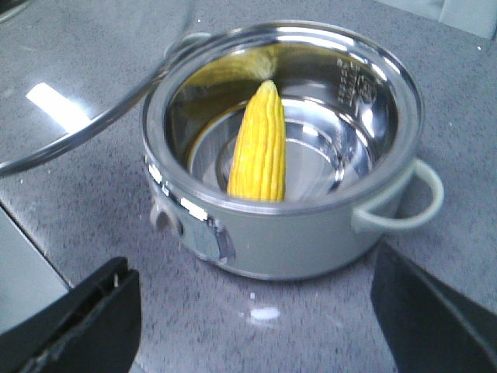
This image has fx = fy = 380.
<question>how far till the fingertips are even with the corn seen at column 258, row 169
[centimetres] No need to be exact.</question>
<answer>22 cm from the fingertips.</answer>
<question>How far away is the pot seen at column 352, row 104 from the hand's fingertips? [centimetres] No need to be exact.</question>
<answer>About 32 cm.</answer>
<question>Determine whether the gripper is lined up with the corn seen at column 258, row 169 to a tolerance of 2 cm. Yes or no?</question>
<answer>No.</answer>
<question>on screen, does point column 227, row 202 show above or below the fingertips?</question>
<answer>In the picture, point column 227, row 202 is above the fingertips.</answer>
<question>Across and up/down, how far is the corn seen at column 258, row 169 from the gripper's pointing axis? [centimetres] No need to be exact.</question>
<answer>Go 1 cm to the right and 4 cm down.</answer>
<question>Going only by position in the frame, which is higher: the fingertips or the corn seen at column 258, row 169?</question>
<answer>The corn seen at column 258, row 169 is higher in the frame.</answer>
